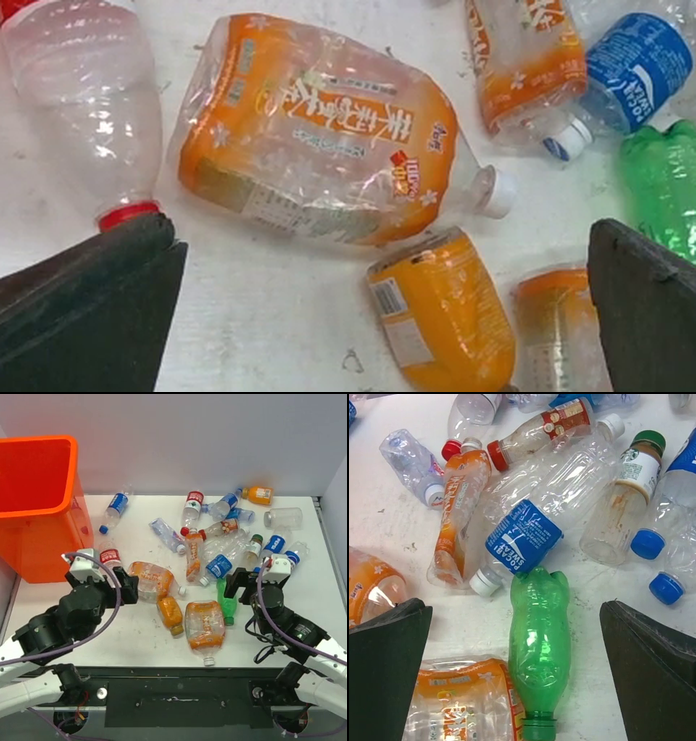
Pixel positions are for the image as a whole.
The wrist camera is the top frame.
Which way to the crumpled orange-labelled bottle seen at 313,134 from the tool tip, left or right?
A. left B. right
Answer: A. left
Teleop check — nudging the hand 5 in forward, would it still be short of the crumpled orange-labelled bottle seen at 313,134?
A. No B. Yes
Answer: B. Yes
